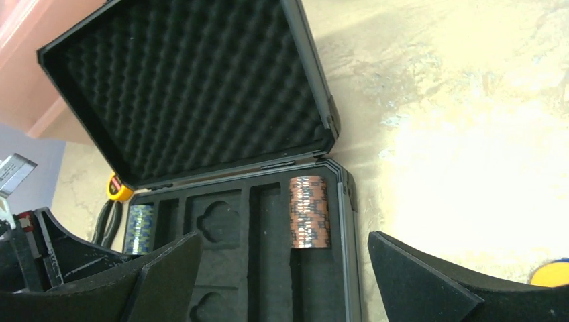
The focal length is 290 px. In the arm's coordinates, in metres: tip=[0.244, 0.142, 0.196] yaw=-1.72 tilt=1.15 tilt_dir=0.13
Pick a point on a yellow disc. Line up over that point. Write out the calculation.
Yellow disc: pixel (550, 276)
Where the gripper would land: (378, 250)
Offset right in the image ≈ 0.132 m
Offset up in the image ≈ -0.024 m
Image right, in the arm's axes = (cos(yaw), sin(yaw)) = (cos(-1.72), sin(-1.72)) = (-0.149, -0.989)
Image up, in the arm's axes = (-sin(yaw), cos(yaw)) = (0.989, -0.149)
Move = offset right * image right + offset up * image up = 0.132 * (-0.149, -0.989) + (-0.024) * (0.989, -0.149) = (-0.043, -0.127) m
Goal = tip + move = (0.244, 0.142) + (-0.043, -0.127) = (0.201, 0.015) m
Distance to move = sqrt((-0.043)^2 + (-0.127)^2) = 0.134 m
Lined up already (within 0.02 m)? 0.134 >= 0.02, so no
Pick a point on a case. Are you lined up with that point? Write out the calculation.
Case: pixel (188, 80)
Where the gripper would land: (378, 250)
Offset right in the image ≈ -0.158 m
Offset up in the image ≈ 0.183 m
Image right, in the arm's axes = (cos(yaw), sin(yaw)) = (cos(-1.72), sin(-1.72)) = (-0.149, -0.989)
Image up, in the arm's axes = (-sin(yaw), cos(yaw)) = (0.989, -0.149)
Move = offset right * image right + offset up * image up = -0.158 * (-0.149, -0.989) + 0.183 * (0.989, -0.149) = (0.205, 0.129) m
Goal = tip + move = (0.244, 0.142) + (0.205, 0.129) = (0.449, 0.271) m
Distance to move = sqrt(0.205^2 + 0.129^2) = 0.242 m
Lined up (within 0.02 m)? 0.242 >= 0.02, so no
